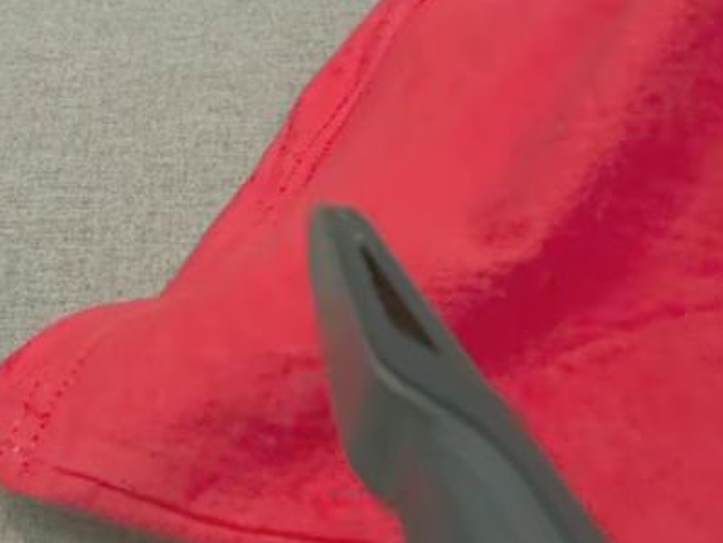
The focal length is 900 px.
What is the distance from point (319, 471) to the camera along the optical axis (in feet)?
0.548

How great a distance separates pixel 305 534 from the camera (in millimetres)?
163

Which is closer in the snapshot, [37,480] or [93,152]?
[37,480]

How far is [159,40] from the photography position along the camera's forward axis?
10.78 inches

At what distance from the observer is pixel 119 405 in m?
0.159

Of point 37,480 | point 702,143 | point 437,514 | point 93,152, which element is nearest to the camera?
point 437,514

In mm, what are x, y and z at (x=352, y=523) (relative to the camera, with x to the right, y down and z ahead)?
(-2, 44, 165)

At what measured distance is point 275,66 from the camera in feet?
0.882

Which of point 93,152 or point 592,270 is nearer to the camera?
point 592,270

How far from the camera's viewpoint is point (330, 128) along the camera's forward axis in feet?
0.780

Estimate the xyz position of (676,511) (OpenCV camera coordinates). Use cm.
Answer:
(5.3, 4.1, 18.0)

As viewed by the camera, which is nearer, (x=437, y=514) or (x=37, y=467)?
(x=437, y=514)

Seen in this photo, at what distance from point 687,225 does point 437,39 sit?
0.075 m

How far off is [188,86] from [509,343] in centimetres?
12.1

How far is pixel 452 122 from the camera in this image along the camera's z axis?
22.2 centimetres

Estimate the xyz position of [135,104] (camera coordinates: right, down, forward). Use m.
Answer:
(-0.064, -0.048, 0.250)

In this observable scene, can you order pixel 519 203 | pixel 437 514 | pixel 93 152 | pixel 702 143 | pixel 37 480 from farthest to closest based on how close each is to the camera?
1. pixel 93 152
2. pixel 702 143
3. pixel 519 203
4. pixel 37 480
5. pixel 437 514

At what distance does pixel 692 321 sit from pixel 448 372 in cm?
13.5

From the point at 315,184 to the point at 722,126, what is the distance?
86mm

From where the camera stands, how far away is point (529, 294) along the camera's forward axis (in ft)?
0.625

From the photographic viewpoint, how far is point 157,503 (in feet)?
0.514

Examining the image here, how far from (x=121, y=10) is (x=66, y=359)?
0.534 ft

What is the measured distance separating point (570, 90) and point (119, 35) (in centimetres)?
14.2
